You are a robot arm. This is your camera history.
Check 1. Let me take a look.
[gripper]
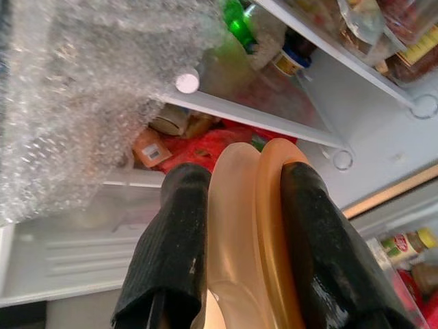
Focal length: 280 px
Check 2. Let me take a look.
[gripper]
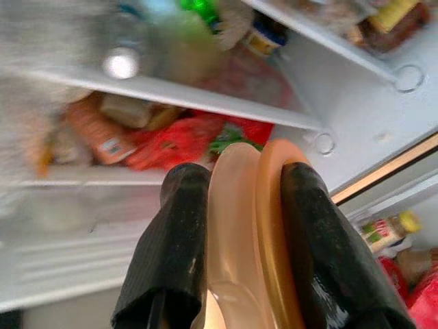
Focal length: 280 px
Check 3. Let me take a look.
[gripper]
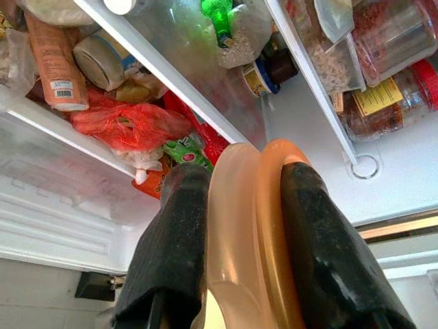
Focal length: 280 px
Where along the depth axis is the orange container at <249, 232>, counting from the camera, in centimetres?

7.3

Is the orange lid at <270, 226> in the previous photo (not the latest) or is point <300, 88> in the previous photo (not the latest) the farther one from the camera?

point <300, 88> in the previous photo (not the latest)

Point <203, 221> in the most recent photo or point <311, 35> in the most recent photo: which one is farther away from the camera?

point <311, 35> in the most recent photo

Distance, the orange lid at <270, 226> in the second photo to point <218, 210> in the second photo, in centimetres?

1.6

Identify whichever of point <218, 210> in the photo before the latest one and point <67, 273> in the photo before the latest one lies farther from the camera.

point <67, 273> in the photo before the latest one

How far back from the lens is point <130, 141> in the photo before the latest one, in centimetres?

48.3

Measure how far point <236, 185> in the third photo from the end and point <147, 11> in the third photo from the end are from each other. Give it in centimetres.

11.4

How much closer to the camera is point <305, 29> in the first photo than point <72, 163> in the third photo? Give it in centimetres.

20.9

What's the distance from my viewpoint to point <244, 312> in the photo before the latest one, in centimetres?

6.8

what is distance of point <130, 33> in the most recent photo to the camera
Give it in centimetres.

29.7

